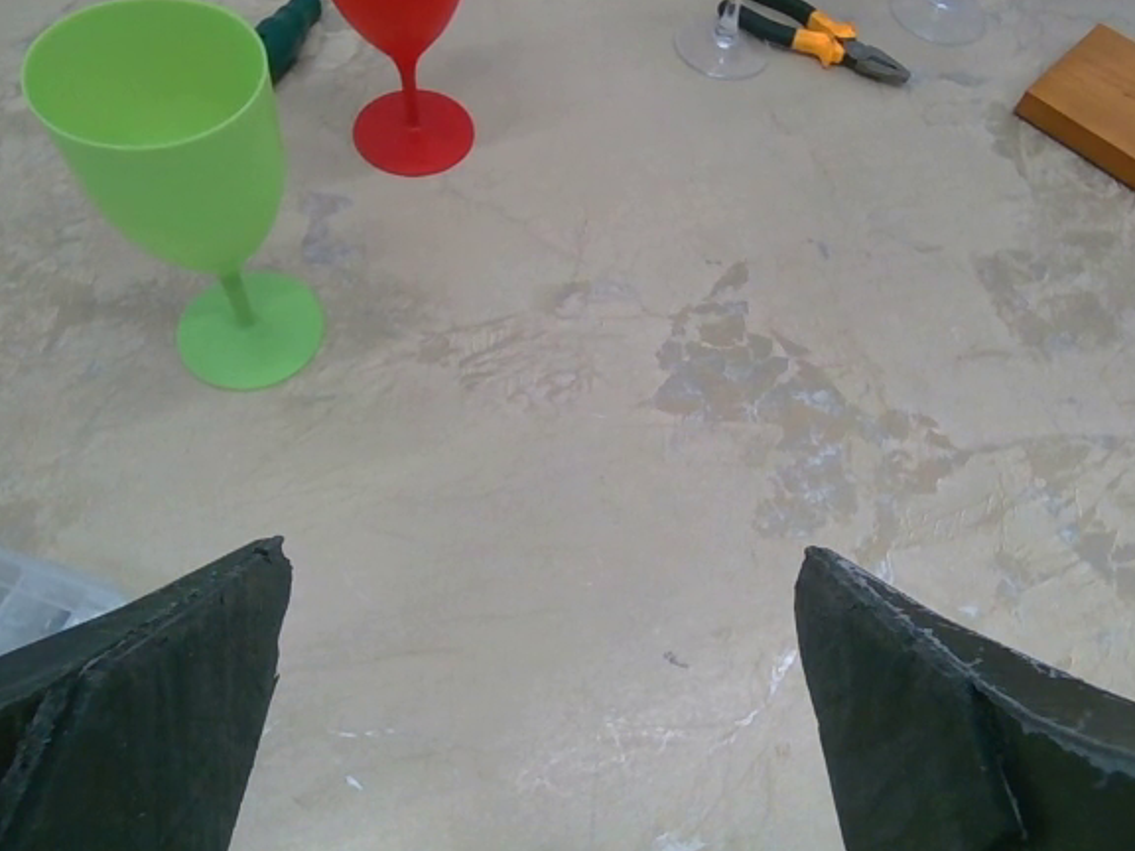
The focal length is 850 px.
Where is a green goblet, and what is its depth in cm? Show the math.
Location: (148, 91)
Opposite edges: (104, 5), (312, 353)
Size in the image = √((312 - 104)² + (353 - 5)²) = 405 px
True size ≈ 17.9 cm
Depth = focal length · true size / size in the image = 850 · 17.9 / 405 = 37.6 cm
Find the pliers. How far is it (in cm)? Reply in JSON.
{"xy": [828, 40], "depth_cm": 59.2}
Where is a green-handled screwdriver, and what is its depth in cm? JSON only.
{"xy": [282, 30], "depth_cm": 53.0}
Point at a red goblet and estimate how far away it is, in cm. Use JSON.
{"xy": [404, 148], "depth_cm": 51.8}
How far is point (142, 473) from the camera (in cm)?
40.3
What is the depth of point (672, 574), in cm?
40.6
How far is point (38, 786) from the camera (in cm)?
7.8
